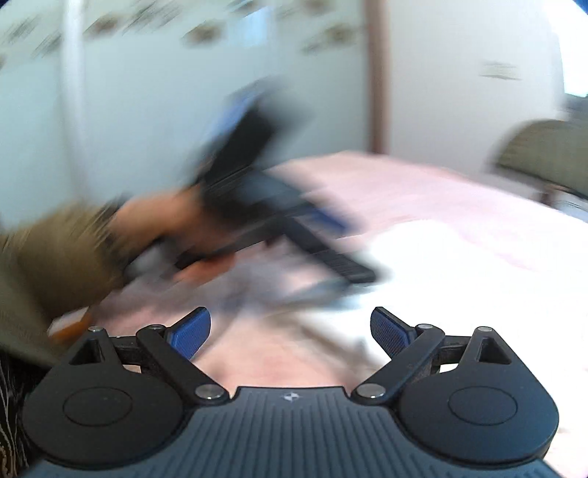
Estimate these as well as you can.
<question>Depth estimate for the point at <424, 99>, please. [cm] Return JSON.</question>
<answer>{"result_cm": 134.0}</answer>
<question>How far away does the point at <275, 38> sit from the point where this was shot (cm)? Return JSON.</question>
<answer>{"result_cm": 93.7}</answer>
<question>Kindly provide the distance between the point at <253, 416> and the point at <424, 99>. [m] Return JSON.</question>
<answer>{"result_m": 1.779}</answer>
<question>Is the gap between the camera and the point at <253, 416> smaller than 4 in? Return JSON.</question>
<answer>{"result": true}</answer>
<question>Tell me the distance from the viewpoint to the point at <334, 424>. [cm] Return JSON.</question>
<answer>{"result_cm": 5.0}</answer>
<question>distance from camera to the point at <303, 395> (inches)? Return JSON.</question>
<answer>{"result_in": 2.3}</answer>
